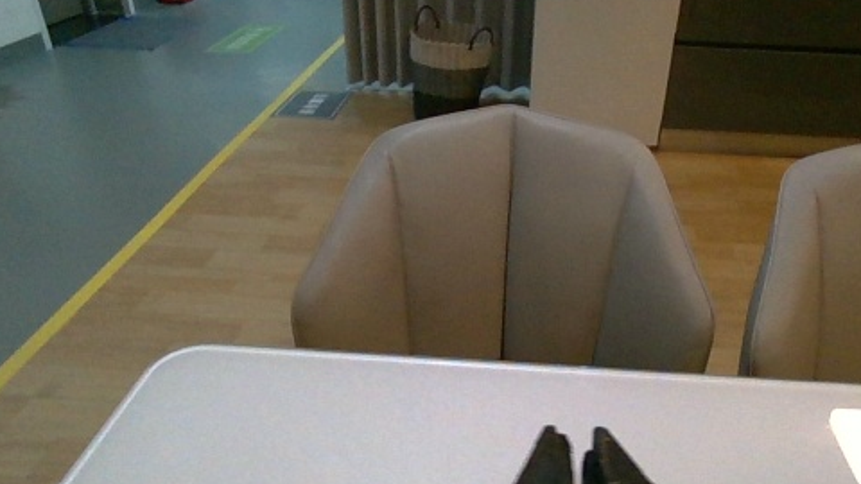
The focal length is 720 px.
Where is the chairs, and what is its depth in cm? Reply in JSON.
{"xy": [506, 239], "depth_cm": 86.5}
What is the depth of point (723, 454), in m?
0.635
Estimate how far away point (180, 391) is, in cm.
68.6
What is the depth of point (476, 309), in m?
0.878
